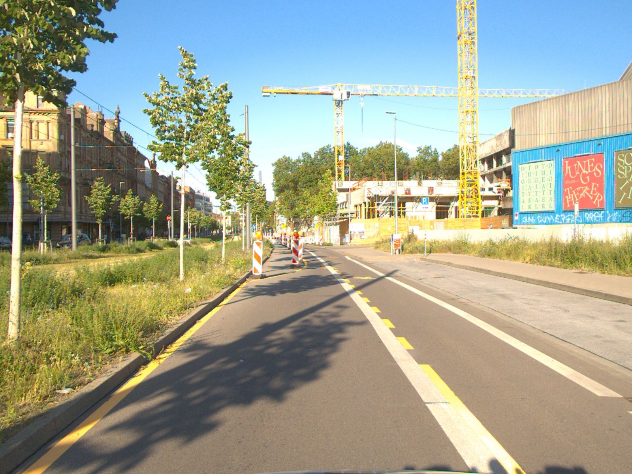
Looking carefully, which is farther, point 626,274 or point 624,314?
point 626,274

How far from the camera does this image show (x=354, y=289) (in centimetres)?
1760

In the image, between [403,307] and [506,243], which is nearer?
[403,307]

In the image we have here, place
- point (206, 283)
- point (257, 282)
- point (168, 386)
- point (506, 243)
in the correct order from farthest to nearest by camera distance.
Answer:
point (506, 243) → point (257, 282) → point (206, 283) → point (168, 386)

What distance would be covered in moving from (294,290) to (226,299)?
2.86m

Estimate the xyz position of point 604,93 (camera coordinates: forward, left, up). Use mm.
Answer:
(73643, -33927, 16119)

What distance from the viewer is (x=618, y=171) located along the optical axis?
162ft

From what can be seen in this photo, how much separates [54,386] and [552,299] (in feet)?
37.6

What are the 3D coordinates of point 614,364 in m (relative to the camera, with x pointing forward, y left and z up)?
(7.67, -3.66, -1.49)

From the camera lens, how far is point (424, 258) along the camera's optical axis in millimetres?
34518

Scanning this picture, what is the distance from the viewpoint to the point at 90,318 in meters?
7.70

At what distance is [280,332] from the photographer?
9878 mm

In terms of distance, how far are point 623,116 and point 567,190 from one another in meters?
23.5

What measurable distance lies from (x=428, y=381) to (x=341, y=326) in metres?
3.85

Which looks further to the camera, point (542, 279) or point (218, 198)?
point (218, 198)

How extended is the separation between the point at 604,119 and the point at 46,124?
2679 inches

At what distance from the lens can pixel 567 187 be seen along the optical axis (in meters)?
53.6

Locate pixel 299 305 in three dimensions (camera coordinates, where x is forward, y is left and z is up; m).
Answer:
(13.60, 0.36, -1.38)

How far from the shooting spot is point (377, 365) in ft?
24.8

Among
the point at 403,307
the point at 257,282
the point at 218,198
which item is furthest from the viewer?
the point at 218,198

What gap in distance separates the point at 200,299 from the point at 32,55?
7.09m

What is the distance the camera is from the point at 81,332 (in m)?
7.85

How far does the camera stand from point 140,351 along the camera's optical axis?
7477mm
